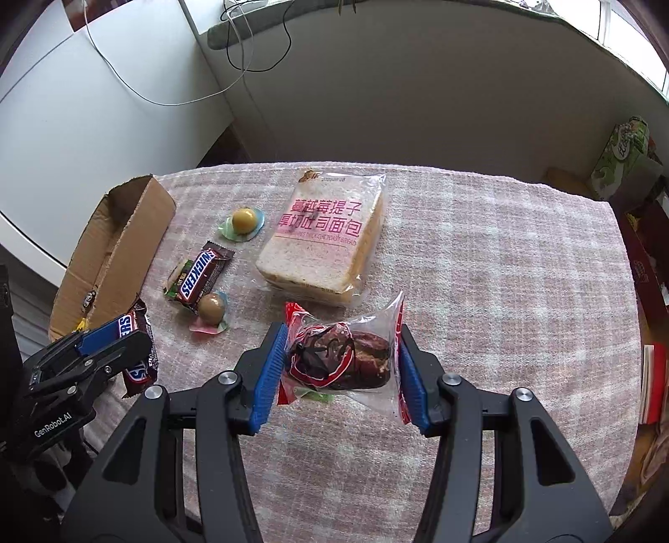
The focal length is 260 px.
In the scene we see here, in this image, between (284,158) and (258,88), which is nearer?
(258,88)

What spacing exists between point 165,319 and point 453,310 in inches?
10.86

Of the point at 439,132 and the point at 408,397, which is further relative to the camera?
the point at 439,132

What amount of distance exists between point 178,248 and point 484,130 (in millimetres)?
693

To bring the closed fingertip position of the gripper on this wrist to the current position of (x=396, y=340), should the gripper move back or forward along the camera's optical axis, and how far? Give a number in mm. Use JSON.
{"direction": "back", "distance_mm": 32}

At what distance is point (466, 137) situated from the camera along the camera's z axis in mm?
546

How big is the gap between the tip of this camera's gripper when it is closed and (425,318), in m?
0.087

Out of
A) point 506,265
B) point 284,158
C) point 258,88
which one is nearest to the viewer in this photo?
point 506,265

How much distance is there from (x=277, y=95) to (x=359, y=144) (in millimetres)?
268

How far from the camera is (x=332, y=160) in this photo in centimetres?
72.9

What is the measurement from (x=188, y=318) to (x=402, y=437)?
0.217 m

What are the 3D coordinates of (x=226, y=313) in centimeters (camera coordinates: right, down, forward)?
(-9.9, 4.4, 21.7)

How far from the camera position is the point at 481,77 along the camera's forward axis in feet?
1.272

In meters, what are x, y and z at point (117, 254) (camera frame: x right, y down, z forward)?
(-0.239, -0.011, 0.207)

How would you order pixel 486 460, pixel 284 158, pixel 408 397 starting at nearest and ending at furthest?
pixel 408 397
pixel 486 460
pixel 284 158

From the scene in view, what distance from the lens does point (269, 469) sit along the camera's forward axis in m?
0.145

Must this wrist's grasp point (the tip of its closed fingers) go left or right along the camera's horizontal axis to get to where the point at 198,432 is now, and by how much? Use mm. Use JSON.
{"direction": "left", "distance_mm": 37}

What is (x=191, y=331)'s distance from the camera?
8.43 inches

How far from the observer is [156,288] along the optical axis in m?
0.248

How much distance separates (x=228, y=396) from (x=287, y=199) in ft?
0.756

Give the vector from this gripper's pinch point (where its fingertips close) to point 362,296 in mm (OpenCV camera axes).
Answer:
(20, -11, 74)

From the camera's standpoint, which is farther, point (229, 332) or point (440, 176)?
point (440, 176)

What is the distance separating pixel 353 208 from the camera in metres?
0.188

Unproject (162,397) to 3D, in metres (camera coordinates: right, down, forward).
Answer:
(-0.056, 0.042, 0.061)

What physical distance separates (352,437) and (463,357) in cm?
9.8

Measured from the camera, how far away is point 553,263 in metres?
0.177

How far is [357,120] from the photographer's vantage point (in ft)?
1.947
